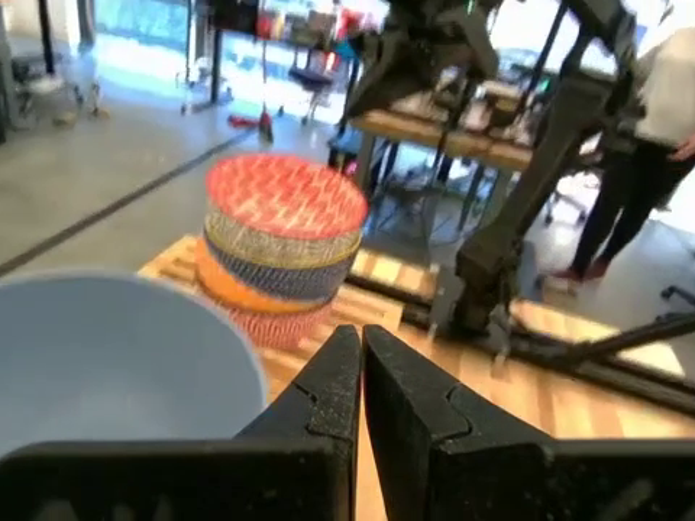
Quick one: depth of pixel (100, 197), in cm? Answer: 259.4
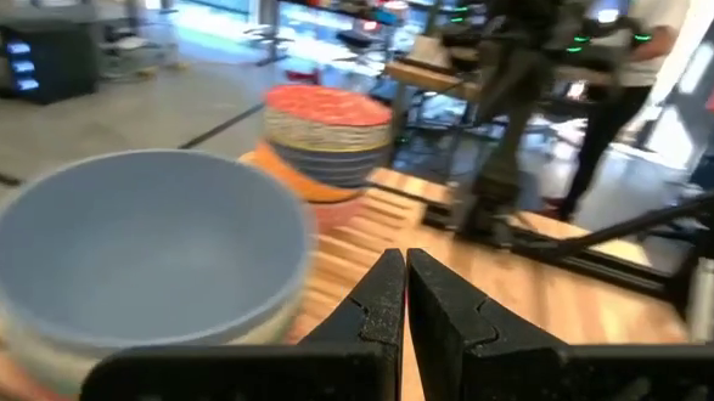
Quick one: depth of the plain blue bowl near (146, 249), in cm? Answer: 26.2
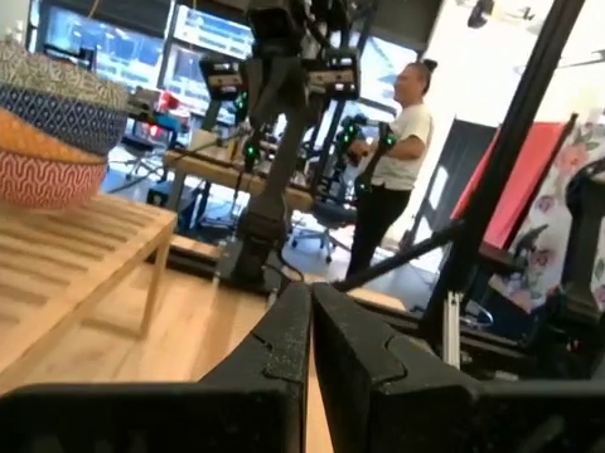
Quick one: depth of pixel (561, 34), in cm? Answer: 66.3
